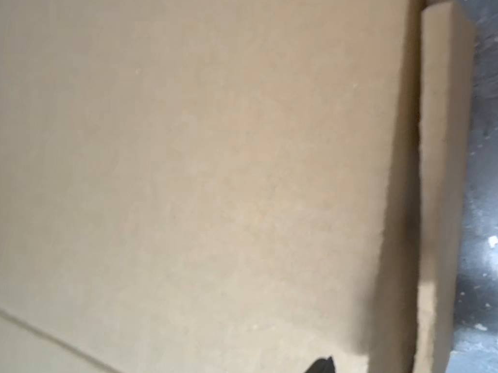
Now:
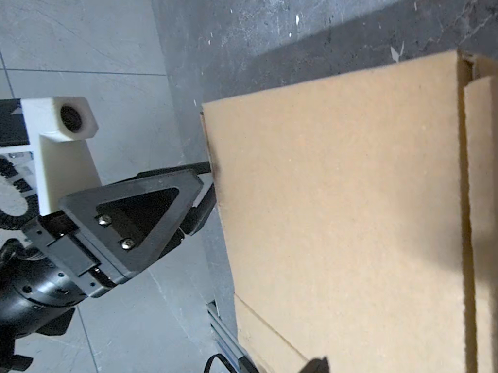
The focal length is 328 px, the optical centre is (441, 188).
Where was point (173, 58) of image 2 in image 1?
out of view
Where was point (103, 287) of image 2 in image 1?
out of view
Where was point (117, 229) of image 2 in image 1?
out of view
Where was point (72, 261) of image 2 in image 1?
out of view
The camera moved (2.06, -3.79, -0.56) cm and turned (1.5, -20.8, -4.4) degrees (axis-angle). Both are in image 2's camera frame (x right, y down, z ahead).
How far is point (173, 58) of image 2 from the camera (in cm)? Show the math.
In image 1: out of view, so can't triangulate
Depth by eye: about 50.1 cm
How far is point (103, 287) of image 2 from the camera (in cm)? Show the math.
In image 1: out of view, so can't triangulate
Depth by eye: about 24.2 cm
